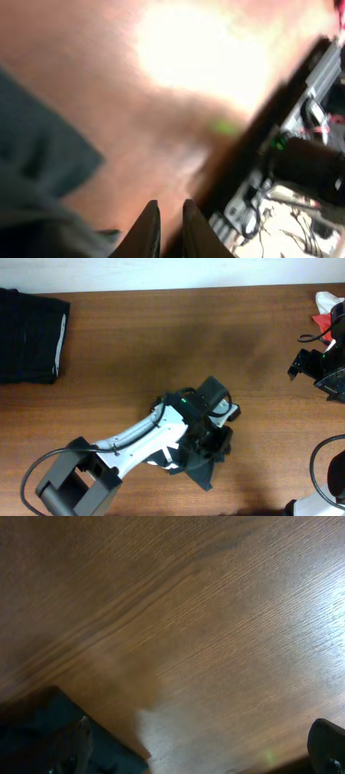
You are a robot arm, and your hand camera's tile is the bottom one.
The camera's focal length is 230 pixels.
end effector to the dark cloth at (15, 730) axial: 16.5 centimetres
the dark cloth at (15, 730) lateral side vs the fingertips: left
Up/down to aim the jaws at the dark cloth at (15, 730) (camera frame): down
